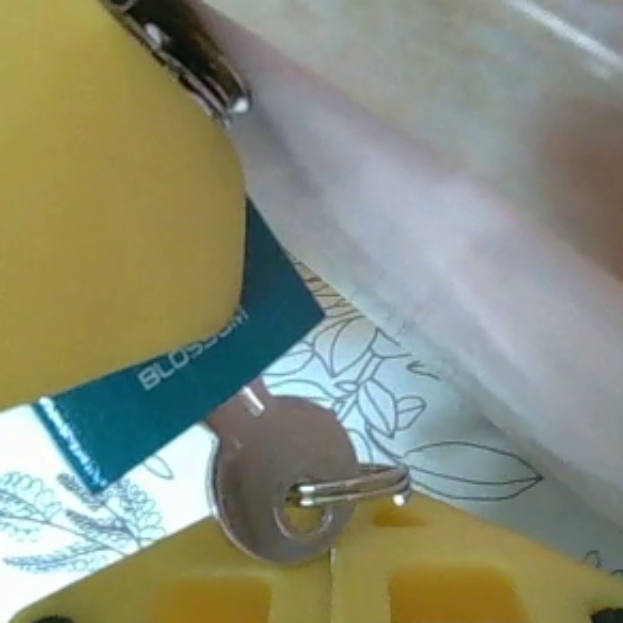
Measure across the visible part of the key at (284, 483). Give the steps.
Actual size ≈ 1.4 cm
Endpoints: (282, 397), (287, 561)
Apparent size = √((287 - 282)² + (561 - 397)²) = 164 px
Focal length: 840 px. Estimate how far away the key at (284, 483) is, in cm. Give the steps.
Depth = focal length · actual size / apparent size = 840 · 1.4 / 164 = 7.2 cm
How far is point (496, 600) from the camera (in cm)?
7.2
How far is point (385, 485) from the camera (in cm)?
7.7
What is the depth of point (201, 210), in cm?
6.1
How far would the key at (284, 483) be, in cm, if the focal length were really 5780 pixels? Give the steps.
Depth = focal length · actual size / apparent size = 5780 · 1.4 / 164 = 49.3 cm
